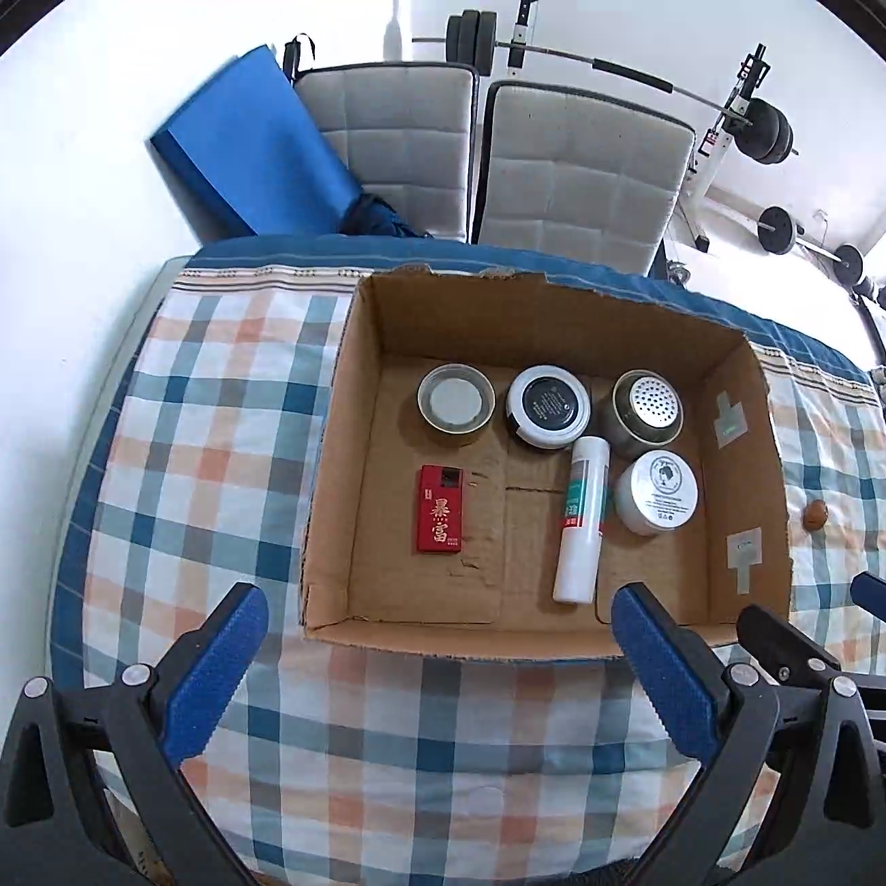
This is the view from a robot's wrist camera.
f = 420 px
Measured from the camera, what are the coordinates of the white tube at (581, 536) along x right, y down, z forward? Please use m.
(0.110, 0.056, 0.305)

